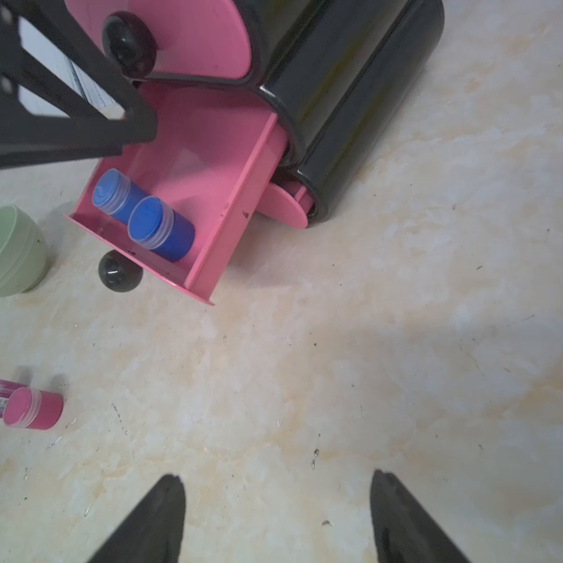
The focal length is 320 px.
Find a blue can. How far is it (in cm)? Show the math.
Location: (160, 229)
Opposite edges: (148, 249), (174, 210)
Size in pixels = sqrt((174 - 148)**2 + (249 - 210)**2) = 47 px
Actual size ~ 3.0 cm
Depth = focal length * actual size / size in pixels = 320 * 3.0 / 47 = 20.4 cm
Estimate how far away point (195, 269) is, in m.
0.183
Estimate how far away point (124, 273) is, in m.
0.233
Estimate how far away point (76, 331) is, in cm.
34.0
